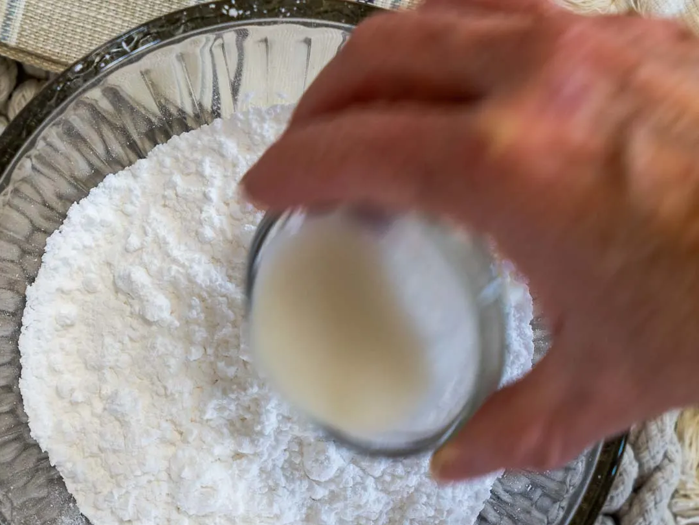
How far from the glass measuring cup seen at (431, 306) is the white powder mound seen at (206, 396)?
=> 6.1 cm
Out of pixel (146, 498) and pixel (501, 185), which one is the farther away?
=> pixel (146, 498)
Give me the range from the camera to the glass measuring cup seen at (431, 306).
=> 32.3 cm
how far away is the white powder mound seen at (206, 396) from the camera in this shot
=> 35.0 cm
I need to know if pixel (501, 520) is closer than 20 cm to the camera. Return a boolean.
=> false
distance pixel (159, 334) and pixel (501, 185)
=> 11.9 cm
